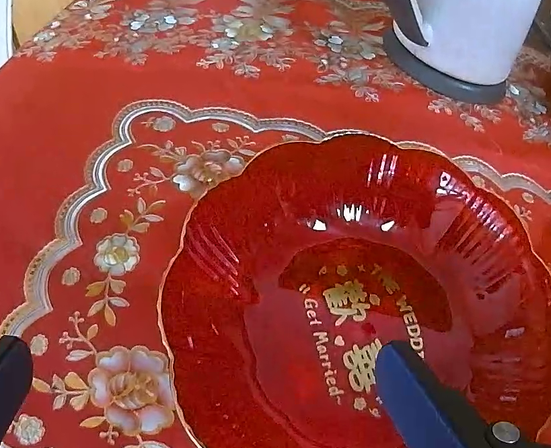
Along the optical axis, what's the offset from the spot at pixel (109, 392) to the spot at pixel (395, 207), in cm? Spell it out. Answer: Six centimetres
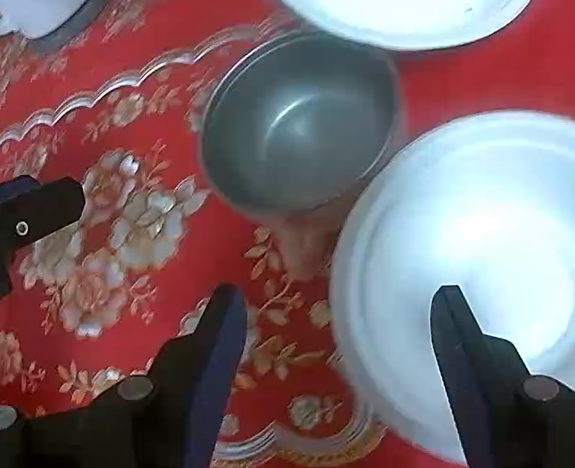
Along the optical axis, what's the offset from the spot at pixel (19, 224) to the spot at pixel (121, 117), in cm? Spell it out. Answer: Nineteen centimetres
